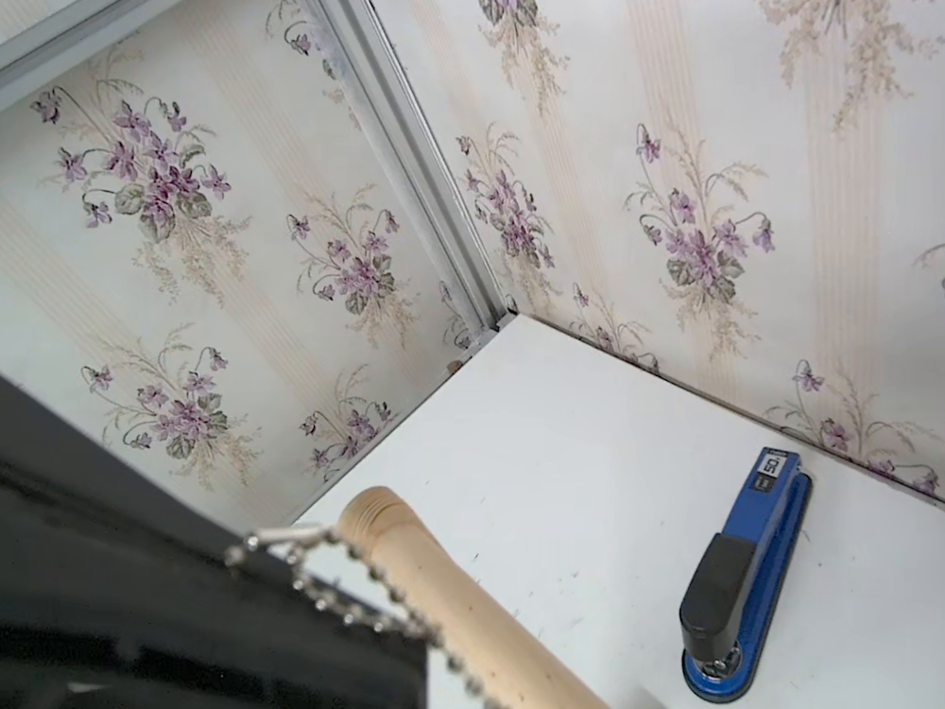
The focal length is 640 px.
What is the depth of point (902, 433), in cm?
40.8
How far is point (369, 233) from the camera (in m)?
0.67
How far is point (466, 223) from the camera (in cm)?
68.4
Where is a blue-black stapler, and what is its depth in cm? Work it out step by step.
Position in the image: (730, 600)
Opposite edges: (700, 697), (775, 449)
Size in the image = sqrt((775 - 700)^2 + (697 - 449)^2) = 259 px
True size ≈ 15.2 cm
Distance = focal length * true size / size in the image = 640 * 15.2 / 259 = 37.6 cm
